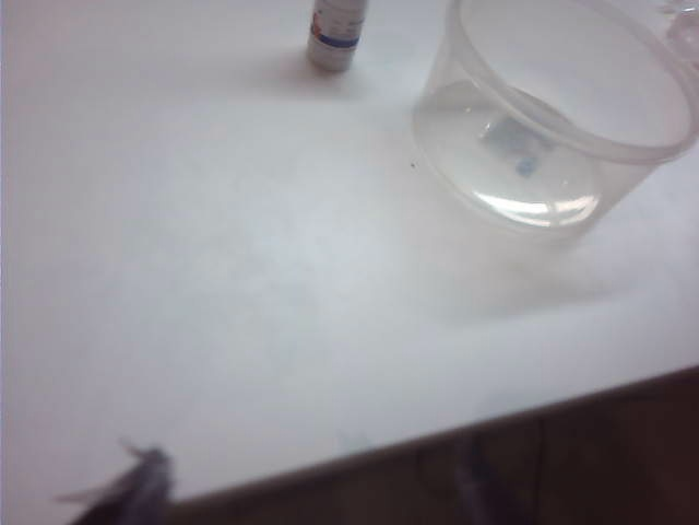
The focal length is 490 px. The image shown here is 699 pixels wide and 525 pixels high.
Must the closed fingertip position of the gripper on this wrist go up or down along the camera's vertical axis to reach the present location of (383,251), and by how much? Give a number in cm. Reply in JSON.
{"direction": "up", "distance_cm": 4.5}

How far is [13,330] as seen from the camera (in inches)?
7.49

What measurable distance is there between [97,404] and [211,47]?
0.225m

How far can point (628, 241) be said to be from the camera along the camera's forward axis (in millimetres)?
312

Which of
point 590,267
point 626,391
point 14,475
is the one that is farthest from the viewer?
point 590,267

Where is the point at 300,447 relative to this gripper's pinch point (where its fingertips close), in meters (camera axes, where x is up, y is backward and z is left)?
(-0.034, -0.098, 0.013)

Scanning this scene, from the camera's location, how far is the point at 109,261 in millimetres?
216

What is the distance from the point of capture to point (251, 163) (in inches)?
10.54

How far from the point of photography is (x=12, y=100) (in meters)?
0.250

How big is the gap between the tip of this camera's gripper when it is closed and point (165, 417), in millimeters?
113

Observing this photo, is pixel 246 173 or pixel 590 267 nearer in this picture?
pixel 246 173

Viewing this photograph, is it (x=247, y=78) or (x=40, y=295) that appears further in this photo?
(x=247, y=78)

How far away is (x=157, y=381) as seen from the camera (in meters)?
0.194

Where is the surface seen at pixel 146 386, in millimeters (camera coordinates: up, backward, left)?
(-47, -191, 81)

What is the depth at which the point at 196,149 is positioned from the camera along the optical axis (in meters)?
0.263

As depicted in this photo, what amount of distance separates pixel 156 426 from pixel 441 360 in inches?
4.86

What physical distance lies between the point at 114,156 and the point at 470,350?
19.9 centimetres

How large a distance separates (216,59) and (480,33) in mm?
169

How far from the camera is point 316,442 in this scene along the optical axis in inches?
7.71

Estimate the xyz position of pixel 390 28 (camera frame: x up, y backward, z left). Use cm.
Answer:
(17.6, -37.3, -2.4)

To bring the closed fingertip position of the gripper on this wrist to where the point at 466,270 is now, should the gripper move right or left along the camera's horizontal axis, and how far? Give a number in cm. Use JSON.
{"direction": "right", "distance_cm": 6.7}

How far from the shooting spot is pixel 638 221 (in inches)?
12.80

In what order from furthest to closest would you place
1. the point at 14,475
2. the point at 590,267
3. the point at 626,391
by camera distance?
the point at 590,267 → the point at 626,391 → the point at 14,475

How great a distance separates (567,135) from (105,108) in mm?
235

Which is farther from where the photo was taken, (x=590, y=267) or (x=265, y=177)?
(x=590, y=267)

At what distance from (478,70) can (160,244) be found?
17.3 centimetres

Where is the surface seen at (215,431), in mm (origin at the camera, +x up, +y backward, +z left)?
(-63, -189, 54)
